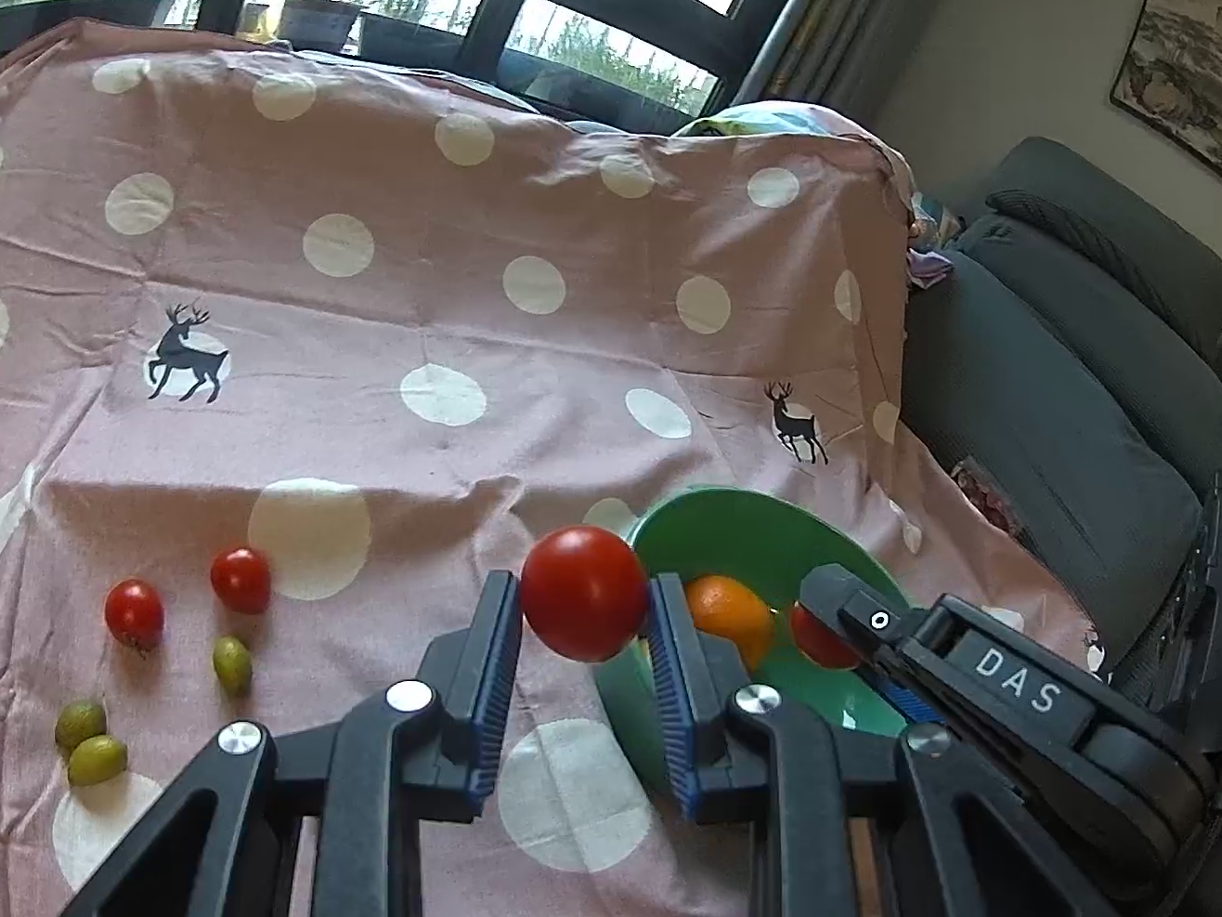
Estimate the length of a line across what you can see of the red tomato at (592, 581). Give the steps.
Real size ≈ 2.6 cm
Opposite edges: (539, 635), (628, 545)
Size in the image = √((628 − 539)² + (635 − 545)²) = 127 px
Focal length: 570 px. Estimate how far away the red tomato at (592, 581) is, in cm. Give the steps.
Depth = focal length × real size / size in the image = 570 × 2.6 / 127 = 11.7 cm
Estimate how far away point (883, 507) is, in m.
0.556
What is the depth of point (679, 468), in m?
0.452
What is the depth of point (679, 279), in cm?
62.0
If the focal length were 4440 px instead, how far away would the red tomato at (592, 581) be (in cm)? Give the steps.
Depth = focal length × real size / size in the image = 4440 × 2.6 / 127 = 90.9 cm
